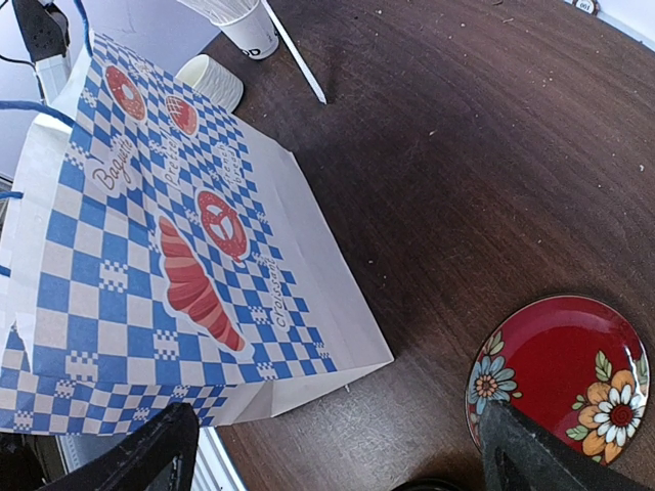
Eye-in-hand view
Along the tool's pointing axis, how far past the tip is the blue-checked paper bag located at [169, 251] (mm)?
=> 71
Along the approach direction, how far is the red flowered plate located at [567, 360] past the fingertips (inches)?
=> 4.2
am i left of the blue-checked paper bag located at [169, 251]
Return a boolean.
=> False
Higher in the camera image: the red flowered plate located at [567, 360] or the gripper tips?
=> The red flowered plate located at [567, 360]
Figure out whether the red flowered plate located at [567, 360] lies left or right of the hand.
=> right
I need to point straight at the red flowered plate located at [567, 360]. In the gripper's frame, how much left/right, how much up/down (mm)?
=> right: 188 and down: 90
